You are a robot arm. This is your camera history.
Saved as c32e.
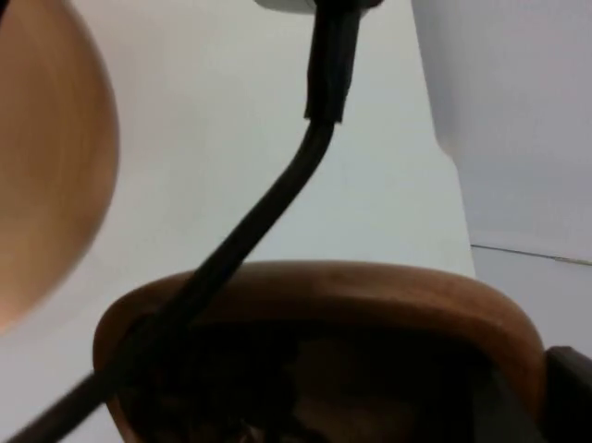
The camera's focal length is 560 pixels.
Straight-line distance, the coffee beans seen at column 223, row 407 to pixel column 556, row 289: 59.9 cm.
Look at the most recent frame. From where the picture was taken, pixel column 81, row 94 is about 20.8 cm away.
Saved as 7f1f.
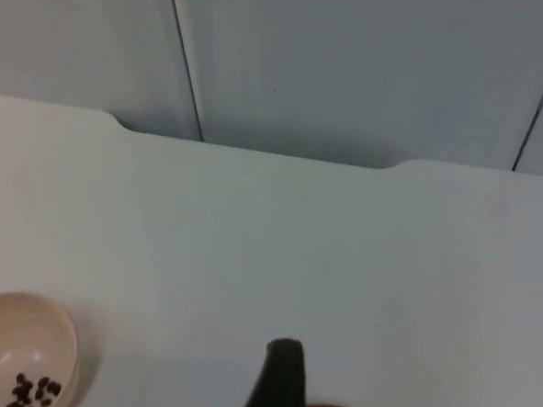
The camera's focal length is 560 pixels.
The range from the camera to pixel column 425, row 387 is 51.5 cm.
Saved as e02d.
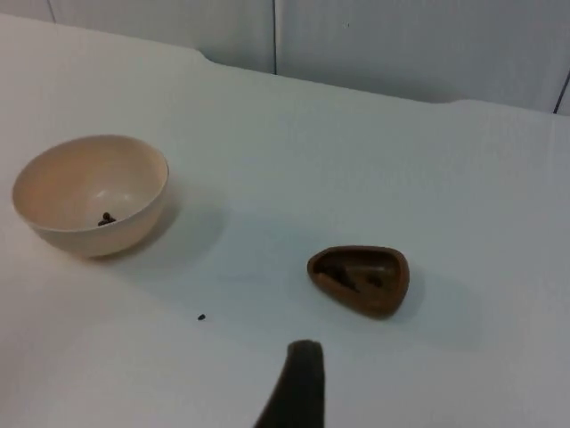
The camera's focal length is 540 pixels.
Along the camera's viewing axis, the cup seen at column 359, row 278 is 52.3 cm out.
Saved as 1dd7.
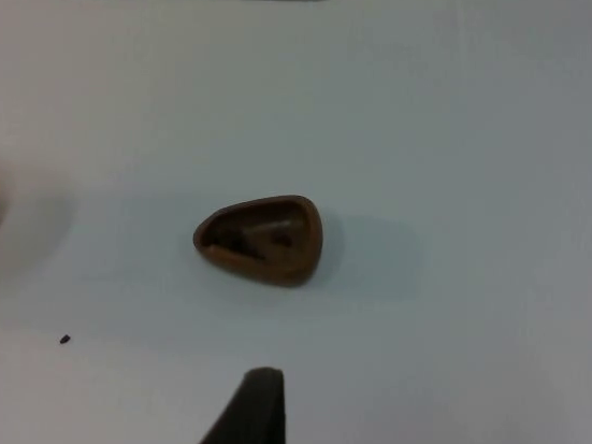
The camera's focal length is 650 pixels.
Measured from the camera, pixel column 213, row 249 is 47.8 cm away.
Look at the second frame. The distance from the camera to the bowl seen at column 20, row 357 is 54.8 cm.
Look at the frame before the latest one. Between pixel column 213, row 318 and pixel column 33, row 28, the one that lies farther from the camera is pixel column 33, row 28.
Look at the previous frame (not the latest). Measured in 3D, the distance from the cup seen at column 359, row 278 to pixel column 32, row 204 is 32.8 cm.
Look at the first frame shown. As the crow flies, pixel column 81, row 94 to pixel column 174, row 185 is 15.3 cm.
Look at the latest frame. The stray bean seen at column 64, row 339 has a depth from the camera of 45.4 cm.
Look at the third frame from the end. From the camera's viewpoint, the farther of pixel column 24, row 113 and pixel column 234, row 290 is pixel column 24, row 113.
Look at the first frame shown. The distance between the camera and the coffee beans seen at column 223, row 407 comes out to 12.4 cm.
